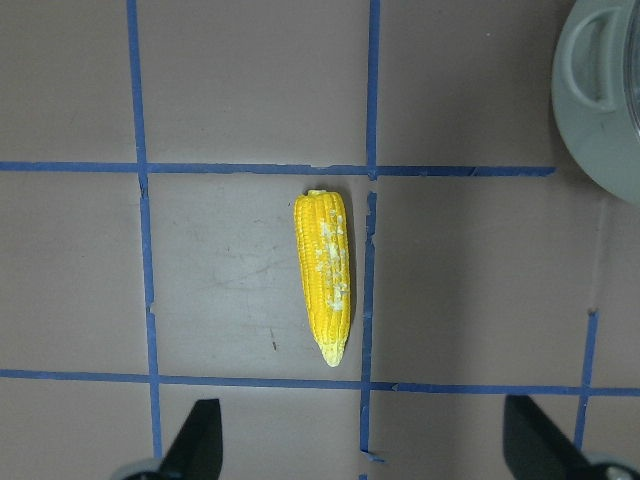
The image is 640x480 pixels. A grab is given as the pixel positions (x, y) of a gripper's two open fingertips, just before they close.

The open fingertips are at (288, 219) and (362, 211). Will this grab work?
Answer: No

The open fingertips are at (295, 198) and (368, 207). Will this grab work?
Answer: No

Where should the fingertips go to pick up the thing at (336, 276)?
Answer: [[293, 281], [360, 276]]

